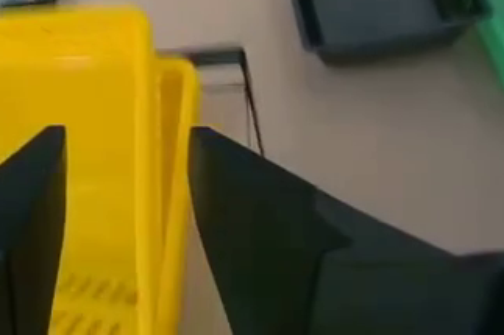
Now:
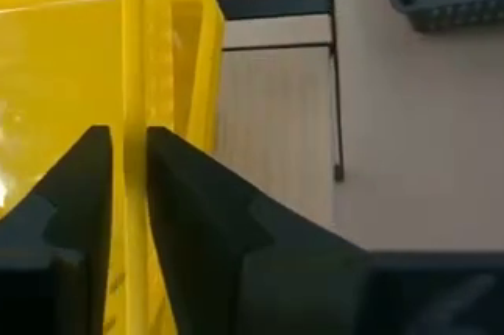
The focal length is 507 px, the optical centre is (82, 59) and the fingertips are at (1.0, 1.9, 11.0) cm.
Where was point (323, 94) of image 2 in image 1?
[243, 129]
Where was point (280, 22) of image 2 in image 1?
[207, 69]
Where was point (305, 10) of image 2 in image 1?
[224, 59]
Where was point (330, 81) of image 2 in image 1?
[248, 119]
